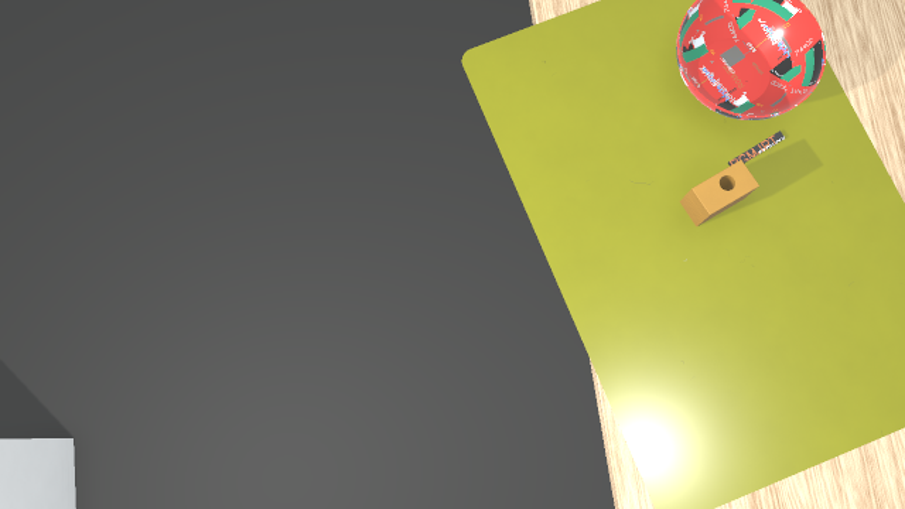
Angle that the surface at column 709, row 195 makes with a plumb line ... 89°
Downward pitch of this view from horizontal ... 78°
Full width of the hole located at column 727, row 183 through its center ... 0.7 inches
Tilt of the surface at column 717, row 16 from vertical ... 39°
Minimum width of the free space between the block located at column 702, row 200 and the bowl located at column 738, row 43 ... 1.8 inches
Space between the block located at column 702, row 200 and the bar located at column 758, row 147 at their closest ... 0.4 inches
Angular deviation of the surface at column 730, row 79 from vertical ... 90°
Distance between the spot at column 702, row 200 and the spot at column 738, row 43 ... 8.7 inches
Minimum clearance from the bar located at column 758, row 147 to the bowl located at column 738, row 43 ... 1.2 inches
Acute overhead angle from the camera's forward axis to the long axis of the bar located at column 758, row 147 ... 62°
